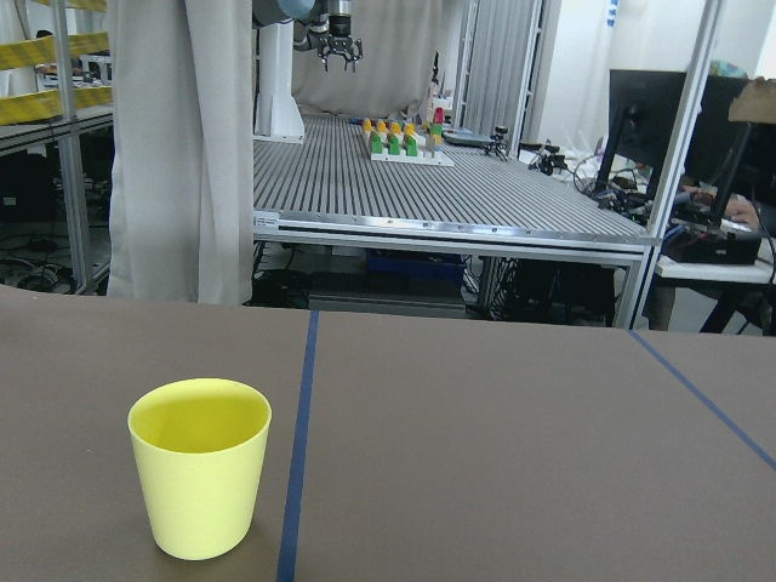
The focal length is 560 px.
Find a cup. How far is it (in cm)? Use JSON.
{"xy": [198, 431], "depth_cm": 36.1}
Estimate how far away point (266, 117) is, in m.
2.169
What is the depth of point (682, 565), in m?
0.368
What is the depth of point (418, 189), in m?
1.599
